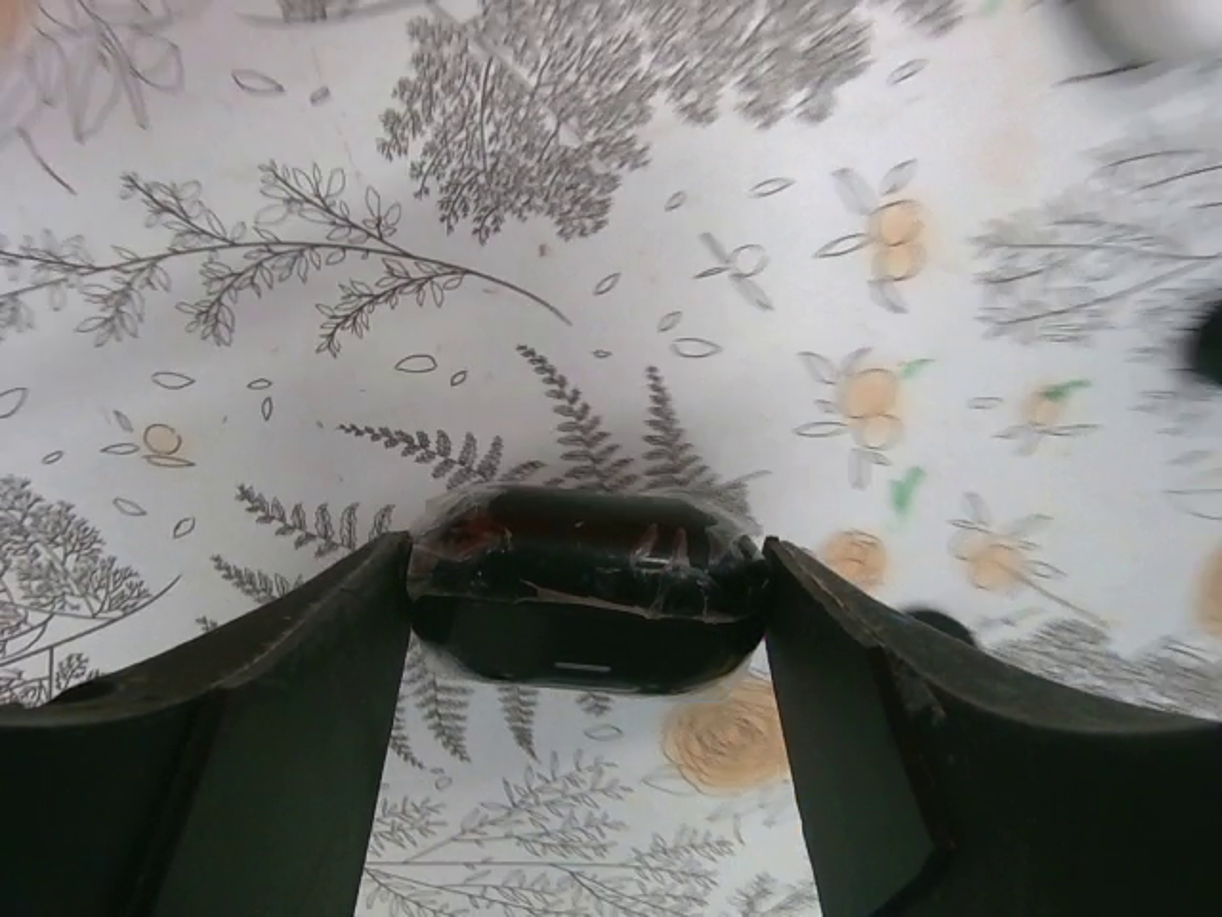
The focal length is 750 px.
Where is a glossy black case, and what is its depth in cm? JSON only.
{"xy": [583, 621], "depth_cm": 12.7}
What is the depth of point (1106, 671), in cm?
20.3
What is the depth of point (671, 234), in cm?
15.2
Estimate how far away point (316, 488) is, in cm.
16.9
